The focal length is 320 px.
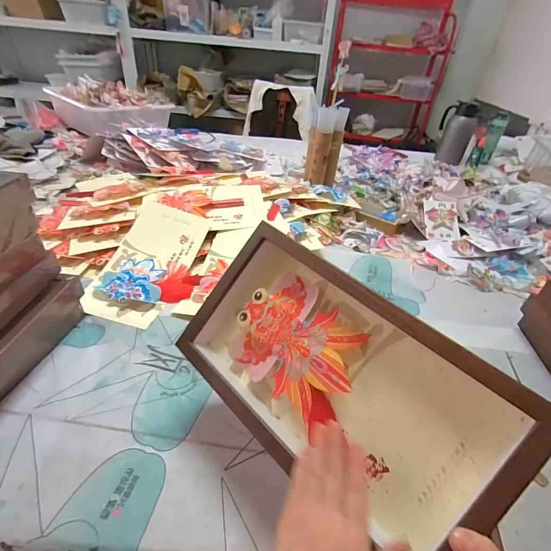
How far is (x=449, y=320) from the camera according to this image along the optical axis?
2.380 feet

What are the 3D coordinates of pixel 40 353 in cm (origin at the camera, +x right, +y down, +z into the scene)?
(-39.3, 13.1, 53.2)

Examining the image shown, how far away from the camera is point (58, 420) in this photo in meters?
0.456

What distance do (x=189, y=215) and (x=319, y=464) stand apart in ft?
2.153

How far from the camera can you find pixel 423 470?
299mm

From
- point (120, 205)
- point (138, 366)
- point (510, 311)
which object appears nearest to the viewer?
point (138, 366)

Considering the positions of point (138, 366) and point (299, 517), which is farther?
point (138, 366)

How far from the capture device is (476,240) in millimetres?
928

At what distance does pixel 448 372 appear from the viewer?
0.314 metres

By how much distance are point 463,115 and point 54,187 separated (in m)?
1.857

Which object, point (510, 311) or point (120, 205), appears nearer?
point (510, 311)

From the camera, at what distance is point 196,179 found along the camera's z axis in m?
0.961

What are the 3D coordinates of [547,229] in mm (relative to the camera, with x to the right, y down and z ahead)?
(890, -150, 1067)

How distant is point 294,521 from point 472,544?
13.5 cm

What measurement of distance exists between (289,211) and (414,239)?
42.6 centimetres

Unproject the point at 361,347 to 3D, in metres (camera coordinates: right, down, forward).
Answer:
(0.094, 0.079, 0.352)

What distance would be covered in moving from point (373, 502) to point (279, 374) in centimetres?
15.1

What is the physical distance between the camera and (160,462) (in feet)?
1.381

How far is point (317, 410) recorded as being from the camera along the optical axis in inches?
13.45

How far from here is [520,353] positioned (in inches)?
25.26

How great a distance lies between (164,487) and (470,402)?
0.369 metres

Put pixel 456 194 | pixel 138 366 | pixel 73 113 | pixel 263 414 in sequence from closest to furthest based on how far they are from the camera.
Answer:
pixel 263 414 < pixel 138 366 < pixel 456 194 < pixel 73 113

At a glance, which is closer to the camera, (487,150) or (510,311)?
(510,311)
